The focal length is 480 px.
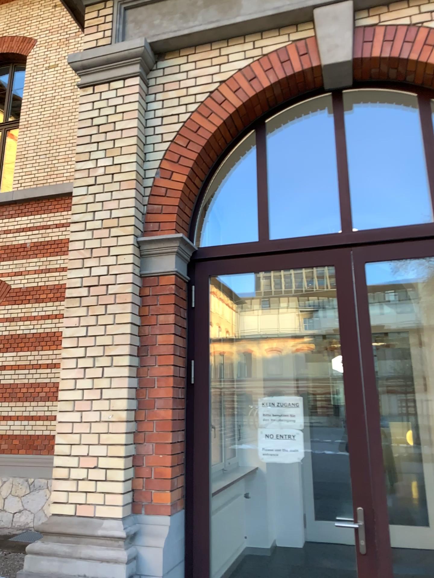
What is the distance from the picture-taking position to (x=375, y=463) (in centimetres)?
291

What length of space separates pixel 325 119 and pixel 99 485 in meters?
3.37

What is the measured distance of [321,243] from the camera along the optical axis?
3.30m

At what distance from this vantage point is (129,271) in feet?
10.7

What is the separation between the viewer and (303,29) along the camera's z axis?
3521 millimetres

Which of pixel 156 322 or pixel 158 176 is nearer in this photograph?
pixel 156 322

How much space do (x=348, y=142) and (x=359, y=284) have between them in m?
1.80

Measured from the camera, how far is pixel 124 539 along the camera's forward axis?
279 centimetres

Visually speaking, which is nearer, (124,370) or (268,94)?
(124,370)

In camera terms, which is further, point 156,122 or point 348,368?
point 156,122

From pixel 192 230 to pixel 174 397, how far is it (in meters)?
1.28

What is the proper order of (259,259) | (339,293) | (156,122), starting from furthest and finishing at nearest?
(156,122)
(259,259)
(339,293)

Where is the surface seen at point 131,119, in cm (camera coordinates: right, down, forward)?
(-64, -122, 358)

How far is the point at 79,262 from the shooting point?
3393mm

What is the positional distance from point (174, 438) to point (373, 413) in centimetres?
128

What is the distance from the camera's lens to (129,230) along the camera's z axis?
131 inches

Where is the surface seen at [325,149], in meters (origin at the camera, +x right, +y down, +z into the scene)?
(0.95, -1.16, 4.15)

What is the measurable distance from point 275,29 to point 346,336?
2.32 metres

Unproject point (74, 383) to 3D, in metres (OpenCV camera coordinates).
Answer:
(-0.94, 0.67, 3.17)

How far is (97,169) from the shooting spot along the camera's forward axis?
11.7 feet

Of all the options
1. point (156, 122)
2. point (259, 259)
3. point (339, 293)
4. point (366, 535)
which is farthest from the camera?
point (156, 122)

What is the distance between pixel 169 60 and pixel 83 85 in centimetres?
71

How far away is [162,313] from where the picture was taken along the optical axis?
3.26 metres
